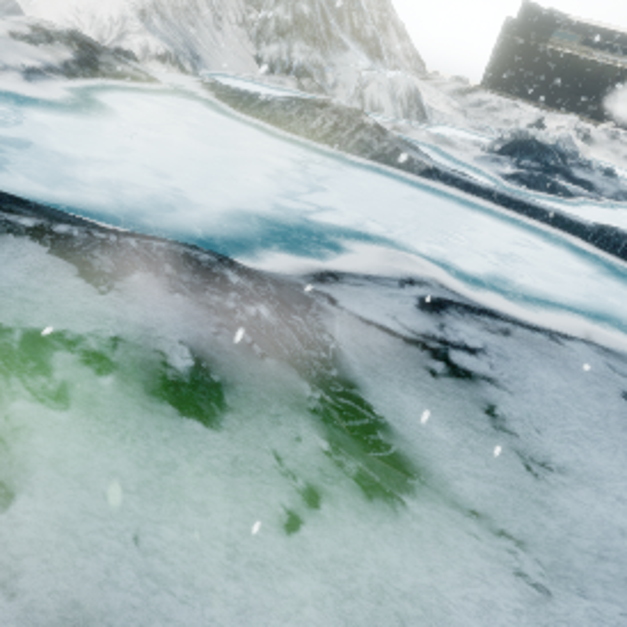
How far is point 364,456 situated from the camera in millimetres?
5275

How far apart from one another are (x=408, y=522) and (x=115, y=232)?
3191 millimetres

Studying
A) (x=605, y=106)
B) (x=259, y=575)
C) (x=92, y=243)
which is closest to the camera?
(x=259, y=575)

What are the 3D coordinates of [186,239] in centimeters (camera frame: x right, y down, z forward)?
(-168, -99, 940)

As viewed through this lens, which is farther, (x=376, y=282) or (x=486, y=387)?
(x=376, y=282)

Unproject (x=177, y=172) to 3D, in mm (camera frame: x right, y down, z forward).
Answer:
(-2366, -2447, 12230)

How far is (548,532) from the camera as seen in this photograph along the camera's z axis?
5.54m

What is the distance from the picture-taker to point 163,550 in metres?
3.78

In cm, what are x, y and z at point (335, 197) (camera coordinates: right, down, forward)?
(36, -224, 1388)

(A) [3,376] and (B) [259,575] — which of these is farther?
(A) [3,376]

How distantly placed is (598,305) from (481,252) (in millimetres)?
2032

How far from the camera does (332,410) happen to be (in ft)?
18.3

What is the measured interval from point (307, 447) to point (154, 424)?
3.43 ft

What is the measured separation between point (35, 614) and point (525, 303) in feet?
29.3

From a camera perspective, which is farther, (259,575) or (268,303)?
(268,303)

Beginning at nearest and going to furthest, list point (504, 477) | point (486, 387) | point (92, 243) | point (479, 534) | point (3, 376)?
point (3, 376) → point (479, 534) → point (92, 243) → point (504, 477) → point (486, 387)

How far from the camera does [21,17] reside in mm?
20434

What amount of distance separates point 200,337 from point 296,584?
1916 mm

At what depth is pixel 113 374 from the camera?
4.63 m

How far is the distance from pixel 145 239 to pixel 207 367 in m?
1.55

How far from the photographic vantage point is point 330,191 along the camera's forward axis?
46.7 feet

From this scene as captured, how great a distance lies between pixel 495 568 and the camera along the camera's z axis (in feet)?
15.9

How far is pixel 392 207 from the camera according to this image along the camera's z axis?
14.6 metres
